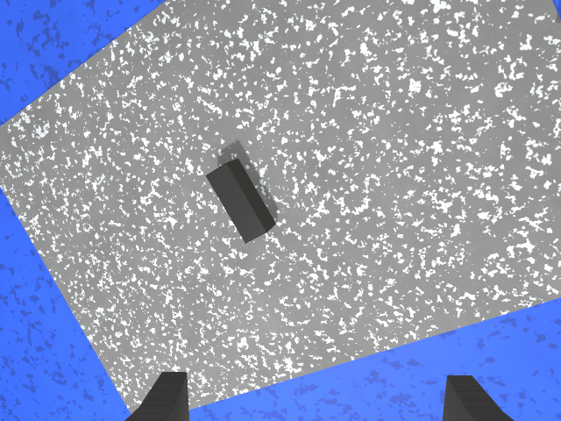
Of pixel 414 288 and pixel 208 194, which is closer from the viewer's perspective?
pixel 414 288

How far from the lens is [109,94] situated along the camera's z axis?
0.390 meters

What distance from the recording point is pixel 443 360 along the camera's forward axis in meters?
0.363

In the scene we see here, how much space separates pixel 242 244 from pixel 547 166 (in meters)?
0.240

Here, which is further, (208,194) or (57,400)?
(57,400)

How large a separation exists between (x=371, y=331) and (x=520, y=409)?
0.428 ft

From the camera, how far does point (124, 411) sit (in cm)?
48.3

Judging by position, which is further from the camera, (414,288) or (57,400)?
(57,400)

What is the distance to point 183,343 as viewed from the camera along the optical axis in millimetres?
434

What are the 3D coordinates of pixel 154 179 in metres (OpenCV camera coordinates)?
(-0.113, -0.028, 0.398)

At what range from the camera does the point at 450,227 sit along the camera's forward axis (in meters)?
0.334

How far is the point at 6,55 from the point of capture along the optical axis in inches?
16.31

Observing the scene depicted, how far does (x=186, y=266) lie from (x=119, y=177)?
10.2 centimetres

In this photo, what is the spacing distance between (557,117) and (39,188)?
1.476ft

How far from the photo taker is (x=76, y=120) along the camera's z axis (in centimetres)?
40.7

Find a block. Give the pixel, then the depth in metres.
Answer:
[241, 200], 0.350 metres

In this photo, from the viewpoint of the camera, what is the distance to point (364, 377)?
388 millimetres

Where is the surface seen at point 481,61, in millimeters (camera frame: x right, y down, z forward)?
(137, -101, 301)
